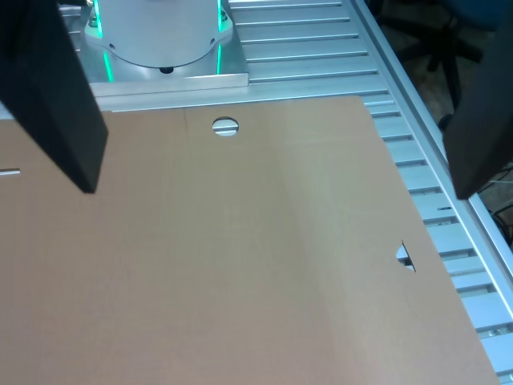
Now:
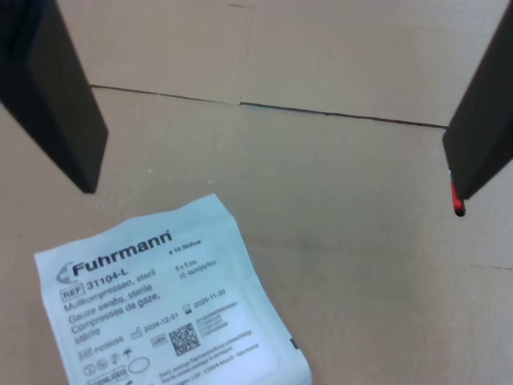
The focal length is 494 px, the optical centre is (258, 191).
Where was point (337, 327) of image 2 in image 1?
out of view
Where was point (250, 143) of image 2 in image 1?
out of view
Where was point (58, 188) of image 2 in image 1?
out of view
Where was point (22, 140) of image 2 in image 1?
out of view
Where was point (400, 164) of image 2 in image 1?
out of view
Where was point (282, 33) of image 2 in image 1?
out of view
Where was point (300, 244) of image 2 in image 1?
out of view
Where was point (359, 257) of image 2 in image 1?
out of view
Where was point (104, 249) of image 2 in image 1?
out of view
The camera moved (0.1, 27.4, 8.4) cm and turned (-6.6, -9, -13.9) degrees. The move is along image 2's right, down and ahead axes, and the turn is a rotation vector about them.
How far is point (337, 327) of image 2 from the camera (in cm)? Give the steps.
Same point in image 1: out of view, so can't triangulate
Depth ≈ 20.0 cm
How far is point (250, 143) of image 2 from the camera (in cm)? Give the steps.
Same point in image 1: out of view, so can't triangulate
Depth ≈ 24.3 cm
